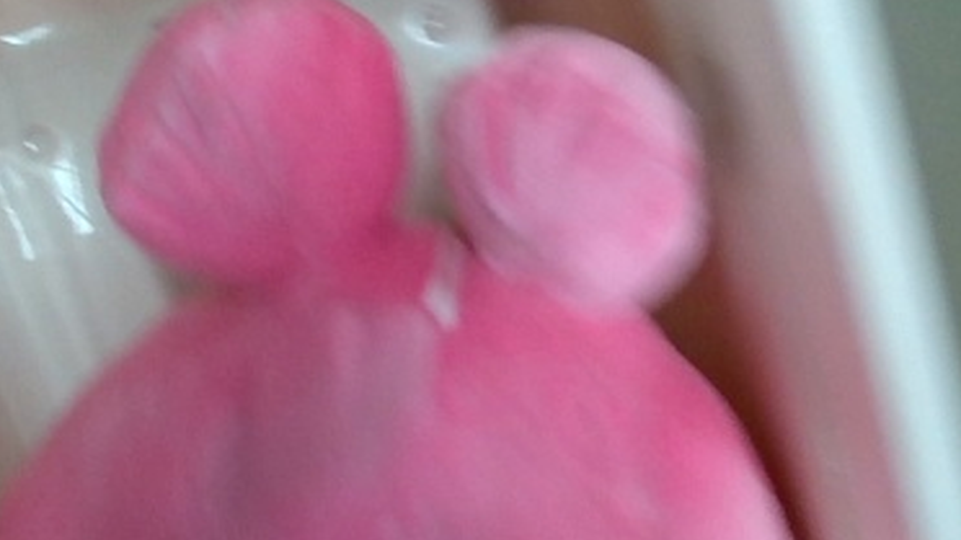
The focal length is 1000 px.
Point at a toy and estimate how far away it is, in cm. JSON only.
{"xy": [468, 536], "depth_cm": 18.9}
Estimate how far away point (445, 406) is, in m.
0.199
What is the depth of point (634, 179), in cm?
21.0
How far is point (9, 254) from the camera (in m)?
0.279
